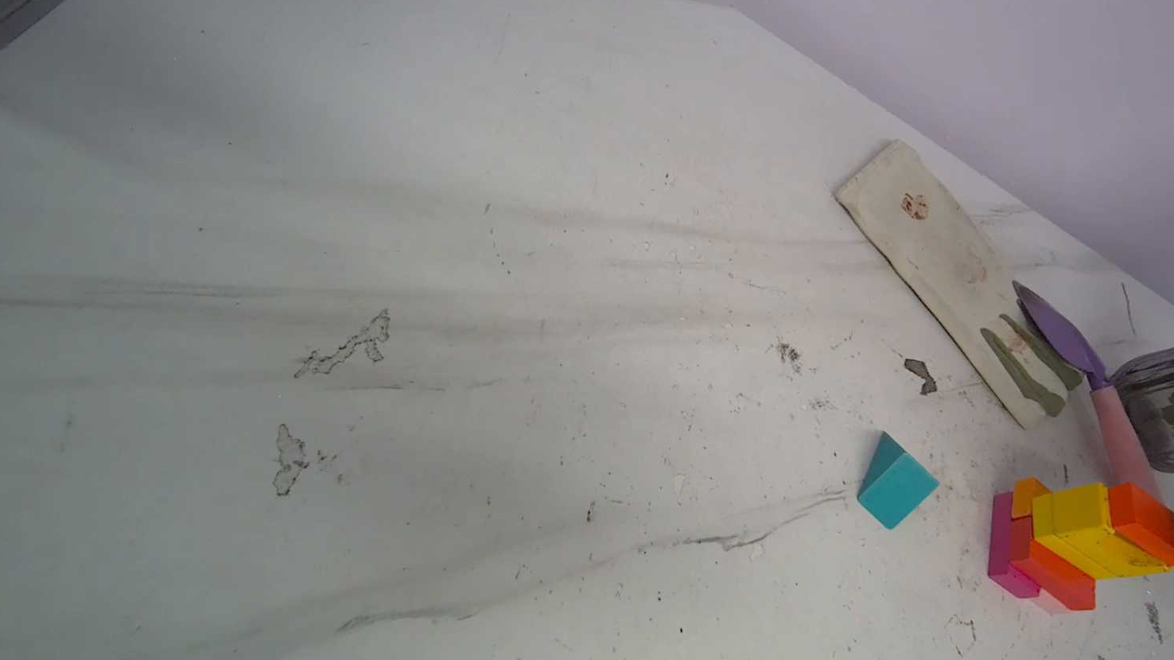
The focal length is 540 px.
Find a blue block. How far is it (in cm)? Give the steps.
Pixel: (896, 486)
Endpoints: (864, 507), (912, 458)
Size in pixels = √((912 − 864)² + (507 − 458)²) = 69 px
Physical size ≈ 4.0 cm
Distance = focal length × physical size / size in pixels = 540 × 4.0 / 69 = 31.3 cm
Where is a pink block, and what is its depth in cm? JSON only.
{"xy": [1007, 575], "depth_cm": 34.8}
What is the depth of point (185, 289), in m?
0.23
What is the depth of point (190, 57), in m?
0.27
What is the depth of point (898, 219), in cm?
45.1
